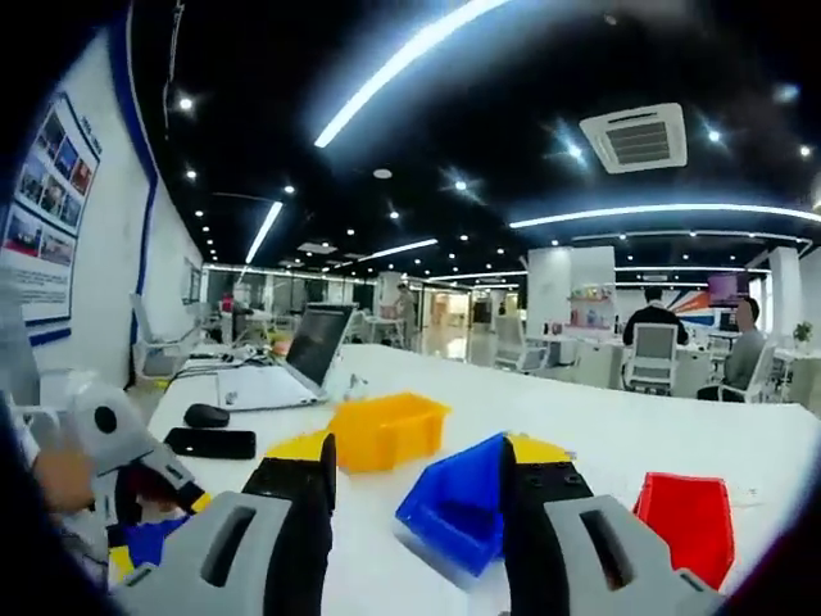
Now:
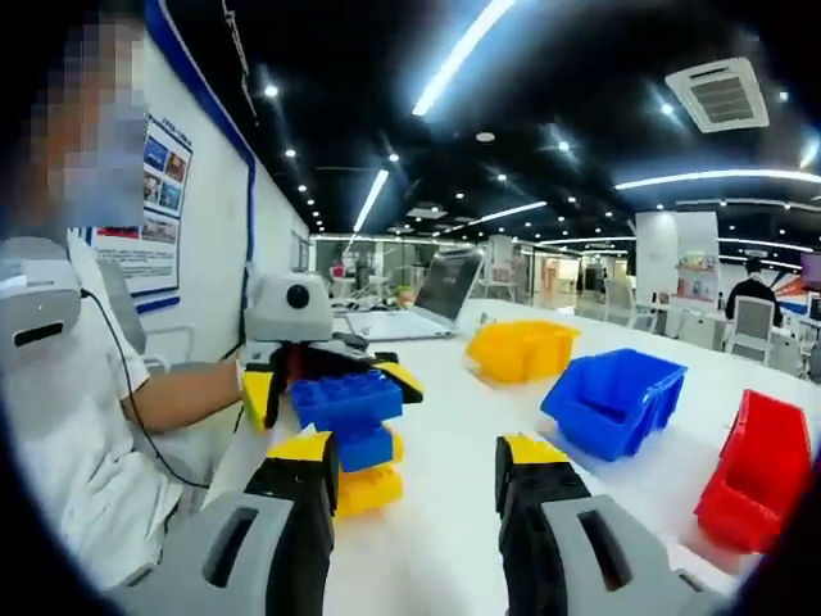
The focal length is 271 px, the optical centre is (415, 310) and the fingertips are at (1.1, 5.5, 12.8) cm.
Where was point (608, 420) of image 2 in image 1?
[470, 538]
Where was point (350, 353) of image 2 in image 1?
[171, 476]
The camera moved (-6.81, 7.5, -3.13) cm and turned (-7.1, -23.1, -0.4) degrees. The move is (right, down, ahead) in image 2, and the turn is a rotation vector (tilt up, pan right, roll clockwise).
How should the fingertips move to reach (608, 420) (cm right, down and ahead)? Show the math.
Same point in image 1: (470, 538)
Lens distortion: too large to triangulate
Depth ~ 18.7 cm
Right of the camera ~ 17.7 cm
Down from the camera ~ 10.1 cm
Offset = (right, down, depth) - fingertips = (17.7, 10.1, 18.7) - (1.1, 5.5, 12.8) = (16.6, 4.6, 5.9) cm
If I closed now, would that point be between the fingertips? no
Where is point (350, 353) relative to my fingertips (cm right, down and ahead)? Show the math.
Same point in image 1: (171, 476)
Lens distortion: too large to triangulate
Depth ~ 22.4 cm
Right of the camera ~ -5.5 cm
Down from the camera ~ 3.7 cm
Offset = (right, down, depth) - fingertips = (-5.5, 3.7, 22.4) - (1.1, 5.5, 12.8) = (-6.6, -1.8, 9.6) cm
If I closed now, would that point be between the fingertips? no
